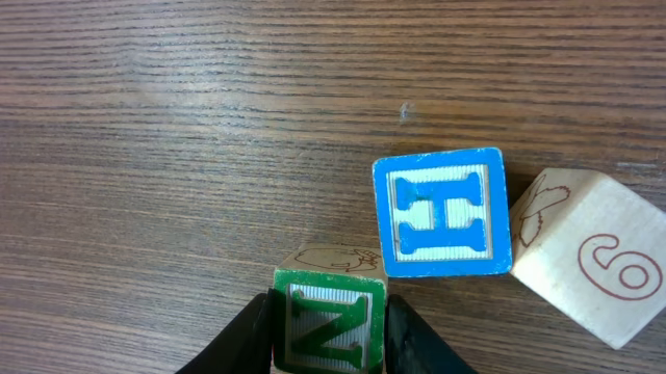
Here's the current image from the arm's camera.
Operator: Does the spot at column 50, row 110 lie farther from the camera than the spot at column 468, row 102?
Robot: yep
Operator: Which has the larger distance to the camera, the spot at column 50, row 266 or the spot at column 651, row 107?
Robot: spot at column 50, row 266
Operator: Which sits in front relative to the camera, the spot at column 164, row 281 or the spot at column 487, row 240?
Robot: spot at column 487, row 240
Operator: From the camera's point of view, is the spot at column 353, row 175 more than 0.2 metres away?
Robot: nope
Operator: What's the distance between the spot at column 50, row 110 and the spot at column 487, row 240, in m? Just the number.
Robot: 0.168
